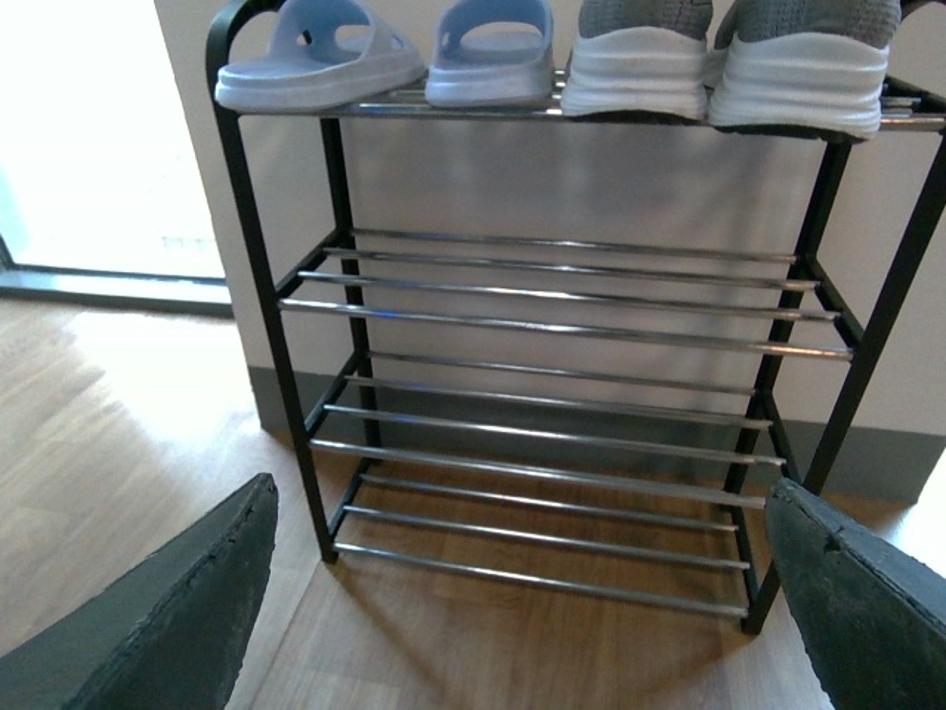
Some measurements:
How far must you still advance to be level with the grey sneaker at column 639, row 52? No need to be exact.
About 35 centimetres
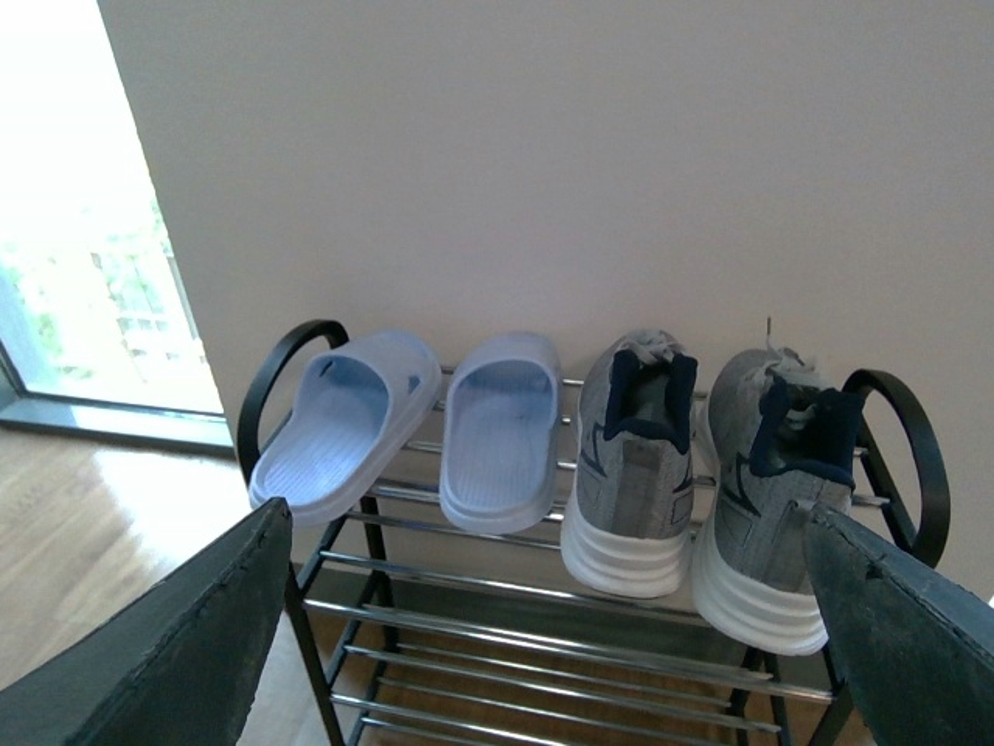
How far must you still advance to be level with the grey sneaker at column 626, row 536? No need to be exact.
About 19 centimetres
